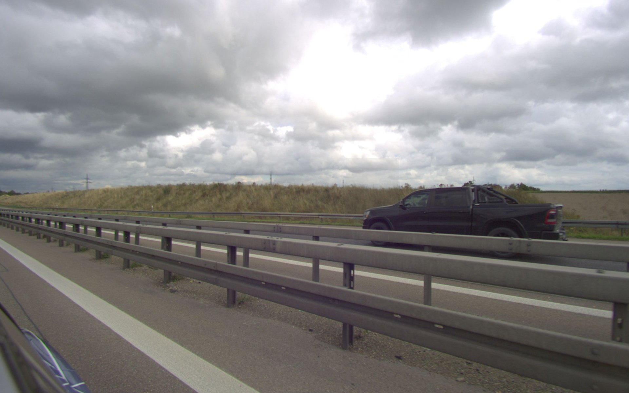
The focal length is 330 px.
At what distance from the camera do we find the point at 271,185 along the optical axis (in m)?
48.0

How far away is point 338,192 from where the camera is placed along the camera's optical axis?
40.6m

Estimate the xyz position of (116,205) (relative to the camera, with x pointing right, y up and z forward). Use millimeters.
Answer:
(-42119, -2115, 71387)

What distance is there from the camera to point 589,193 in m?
7.57

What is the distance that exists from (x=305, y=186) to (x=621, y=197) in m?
37.4

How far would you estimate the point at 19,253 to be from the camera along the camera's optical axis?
390 inches

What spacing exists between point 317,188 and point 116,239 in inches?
1196

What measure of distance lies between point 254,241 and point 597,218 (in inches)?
413

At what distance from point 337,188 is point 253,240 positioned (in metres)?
29.7

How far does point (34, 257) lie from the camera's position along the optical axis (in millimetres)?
9103

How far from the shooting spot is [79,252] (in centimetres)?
990

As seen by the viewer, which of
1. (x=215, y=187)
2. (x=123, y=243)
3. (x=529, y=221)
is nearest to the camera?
(x=529, y=221)

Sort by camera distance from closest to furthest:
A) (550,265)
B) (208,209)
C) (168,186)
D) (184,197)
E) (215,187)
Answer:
1. (550,265)
2. (208,209)
3. (215,187)
4. (184,197)
5. (168,186)

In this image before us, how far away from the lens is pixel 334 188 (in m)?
41.8

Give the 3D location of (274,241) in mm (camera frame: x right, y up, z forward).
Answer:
(-1388, -1756, 12710)

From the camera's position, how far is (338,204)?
38.0 metres

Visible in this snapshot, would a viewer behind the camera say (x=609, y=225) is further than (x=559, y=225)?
No

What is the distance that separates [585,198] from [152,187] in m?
75.1

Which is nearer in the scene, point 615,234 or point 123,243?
point 615,234

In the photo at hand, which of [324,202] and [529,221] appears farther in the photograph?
[324,202]

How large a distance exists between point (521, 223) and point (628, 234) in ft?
6.39

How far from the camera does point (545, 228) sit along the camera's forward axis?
25.9 feet

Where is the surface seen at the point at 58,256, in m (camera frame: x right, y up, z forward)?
(-7.07, -1.68, 9.19)
